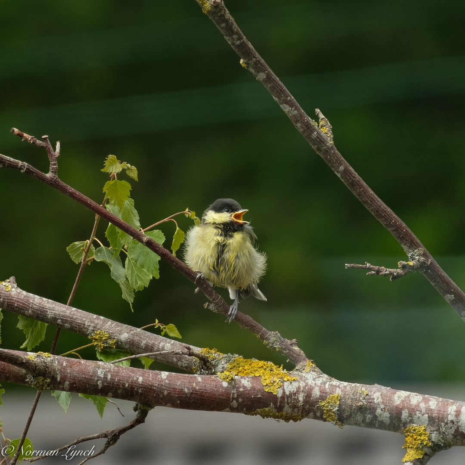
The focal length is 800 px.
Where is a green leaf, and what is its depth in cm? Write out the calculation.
Location: (116, 272)
Endpoints: (101, 247), (133, 310)
Size in the image = √((133 − 101)² + (310 − 247)²) = 71 px
Physical size ≈ 4.8 cm
Depth = focal length × physical size ÷ size in the image = 800 × 4.8 ÷ 71 = 54.1 cm
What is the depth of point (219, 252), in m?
0.695
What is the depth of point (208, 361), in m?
0.519
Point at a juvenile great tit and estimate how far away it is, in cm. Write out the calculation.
Location: (226, 251)
Endpoints: (209, 206), (234, 315)
Size in the image = √((234 − 209)² + (315 − 206)²) = 112 px
Physical size ≈ 10.0 cm
Depth = focal length × physical size ÷ size in the image = 800 × 10.0 ÷ 112 = 71.4 cm
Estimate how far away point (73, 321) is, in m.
0.534
